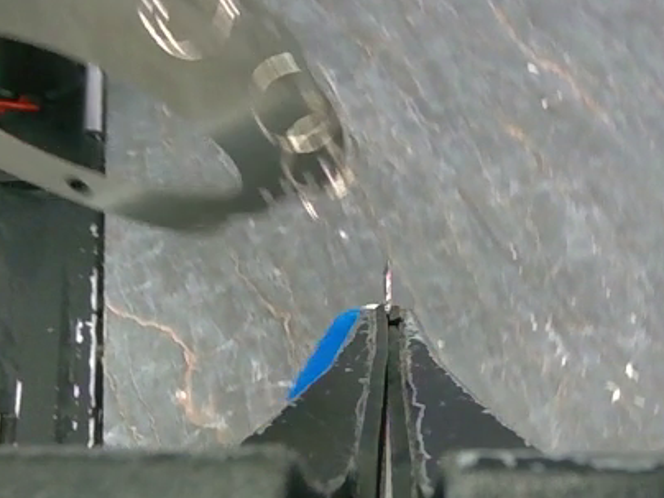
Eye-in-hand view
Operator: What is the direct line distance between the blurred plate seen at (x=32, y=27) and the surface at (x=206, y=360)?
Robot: 0.279 metres
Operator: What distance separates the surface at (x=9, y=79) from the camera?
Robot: 0.504 metres
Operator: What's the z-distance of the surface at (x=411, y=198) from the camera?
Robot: 0.544 metres
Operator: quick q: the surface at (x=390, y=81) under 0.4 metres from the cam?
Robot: no
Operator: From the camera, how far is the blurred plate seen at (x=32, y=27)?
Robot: 0.192 metres
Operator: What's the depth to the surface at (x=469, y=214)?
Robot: 0.546 metres
